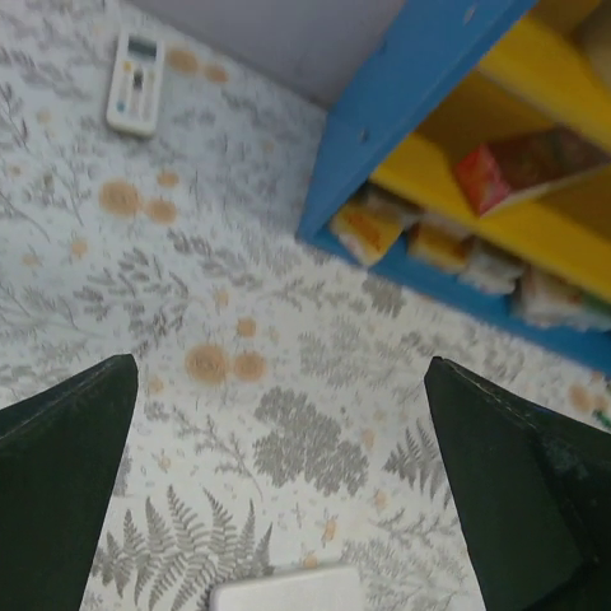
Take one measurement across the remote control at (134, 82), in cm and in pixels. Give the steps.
Actual span ≈ 4.7 cm
Opposite edges: (112, 79), (160, 87)
Span in the image = √((160 - 112)² + (87 - 79)²) = 49 px
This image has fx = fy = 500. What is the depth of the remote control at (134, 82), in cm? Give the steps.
Distance = focal length · actual span / span in the image = 500 · 4.7 / 49 = 48.0 cm
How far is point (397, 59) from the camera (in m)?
0.429
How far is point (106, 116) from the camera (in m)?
0.504
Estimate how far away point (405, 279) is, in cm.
57.9
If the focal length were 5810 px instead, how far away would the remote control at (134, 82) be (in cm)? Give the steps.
Distance = focal length · actual span / span in the image = 5810 · 4.7 / 49 = 557.3 cm
